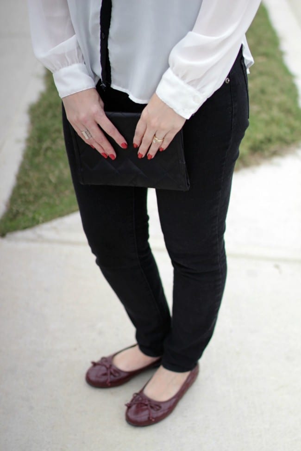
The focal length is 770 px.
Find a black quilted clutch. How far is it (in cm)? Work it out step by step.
Pixel: (130, 162)
Edges: (75, 152), (186, 170)
Apparent span = √((186 - 75)² + (170 - 152)²) = 112 px
Physical span ≈ 24.0 cm
Distance from the camera = focal length × physical span / apparent span = 770 × 24.0 / 112 = 165.0 cm
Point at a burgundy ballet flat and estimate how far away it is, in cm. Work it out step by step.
Pixel: (112, 372)
Edges: (85, 377), (159, 364)
Apparent span = √((159 - 85)² + (377 - 364)²) = 75 px
Physical span ≈ 20.2 cm
Distance from the camera = focal length × physical span / apparent span = 770 × 20.2 / 75 = 207.4 cm
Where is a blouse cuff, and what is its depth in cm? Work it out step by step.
Pixel: (179, 95)
Edges: (160, 79), (197, 109)
Apparent span = √((197 - 160)² + (109 - 79)²) = 48 px
Physical span ≈ 9.3 cm
Distance from the camera = focal length × physical span / apparent span = 770 × 9.3 / 48 = 149.2 cm
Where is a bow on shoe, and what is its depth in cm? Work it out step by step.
Pixel: (144, 403)
Edges: (133, 398), (157, 410)
Apparent span = √((157 - 133)² + (410 - 398)²) = 27 px
Physical span ≈ 7.1 cm
Distance from the camera = focal length × physical span / apparent span = 770 × 7.1 / 27 = 202.5 cm
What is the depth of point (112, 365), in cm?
208.0
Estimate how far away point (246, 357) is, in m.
2.161
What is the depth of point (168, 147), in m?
1.591
